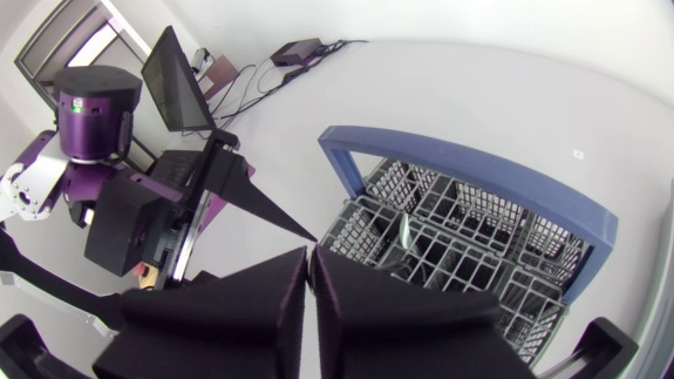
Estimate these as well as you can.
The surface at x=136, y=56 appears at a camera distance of 245.4 cm.
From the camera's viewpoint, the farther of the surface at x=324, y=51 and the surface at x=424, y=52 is the surface at x=324, y=51.
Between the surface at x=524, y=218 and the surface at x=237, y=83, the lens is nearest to the surface at x=524, y=218.
